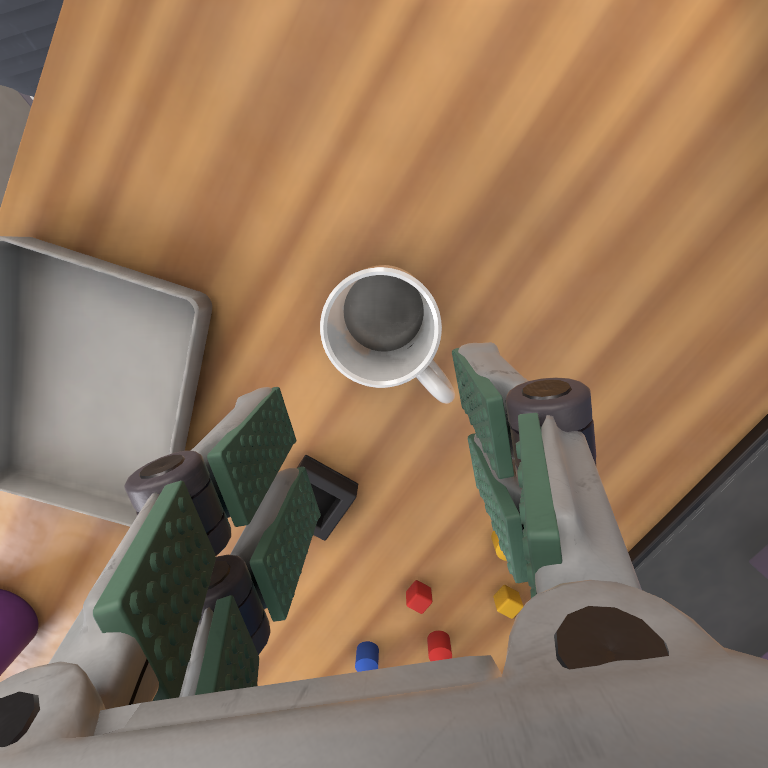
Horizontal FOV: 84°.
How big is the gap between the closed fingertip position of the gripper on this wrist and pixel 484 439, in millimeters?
36

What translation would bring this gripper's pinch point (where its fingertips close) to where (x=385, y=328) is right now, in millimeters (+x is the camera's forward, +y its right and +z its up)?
(183, 2, 64)

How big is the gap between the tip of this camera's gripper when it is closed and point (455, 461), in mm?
235

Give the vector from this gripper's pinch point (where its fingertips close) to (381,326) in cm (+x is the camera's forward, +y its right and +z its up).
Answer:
(18.3, -0.1, 6.5)

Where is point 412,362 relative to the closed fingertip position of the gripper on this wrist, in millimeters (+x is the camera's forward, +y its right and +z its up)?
(139, 19, 37)

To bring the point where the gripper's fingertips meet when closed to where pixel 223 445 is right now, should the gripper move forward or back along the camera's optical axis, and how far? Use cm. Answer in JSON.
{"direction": "back", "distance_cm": 2.9}

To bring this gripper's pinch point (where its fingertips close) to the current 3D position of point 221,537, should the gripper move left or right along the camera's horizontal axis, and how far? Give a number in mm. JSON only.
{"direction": "left", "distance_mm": 35}

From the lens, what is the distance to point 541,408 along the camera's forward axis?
0.256ft

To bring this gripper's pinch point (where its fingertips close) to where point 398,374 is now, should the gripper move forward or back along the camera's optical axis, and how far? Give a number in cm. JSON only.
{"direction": "forward", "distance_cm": 13.3}

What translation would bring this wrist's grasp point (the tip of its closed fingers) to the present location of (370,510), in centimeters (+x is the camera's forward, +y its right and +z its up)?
(24.0, -1.0, -8.6)

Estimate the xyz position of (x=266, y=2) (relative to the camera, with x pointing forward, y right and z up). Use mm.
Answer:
(256, -71, 230)

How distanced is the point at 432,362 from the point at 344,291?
8.2 cm

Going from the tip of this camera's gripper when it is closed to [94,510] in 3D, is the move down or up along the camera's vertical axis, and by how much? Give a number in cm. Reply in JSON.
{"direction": "down", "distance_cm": 8.0}

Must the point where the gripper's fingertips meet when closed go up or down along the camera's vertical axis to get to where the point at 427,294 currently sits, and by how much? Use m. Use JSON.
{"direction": "up", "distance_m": 0.073}

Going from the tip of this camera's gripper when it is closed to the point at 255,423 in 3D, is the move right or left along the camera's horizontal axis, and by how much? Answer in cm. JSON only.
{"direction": "left", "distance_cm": 3.3}

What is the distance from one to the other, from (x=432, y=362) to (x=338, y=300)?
0.270 ft

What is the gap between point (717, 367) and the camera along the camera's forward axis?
1.049ft

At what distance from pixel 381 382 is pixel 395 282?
8.5cm

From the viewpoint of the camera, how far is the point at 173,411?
13.34 inches

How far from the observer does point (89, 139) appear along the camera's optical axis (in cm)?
28.1
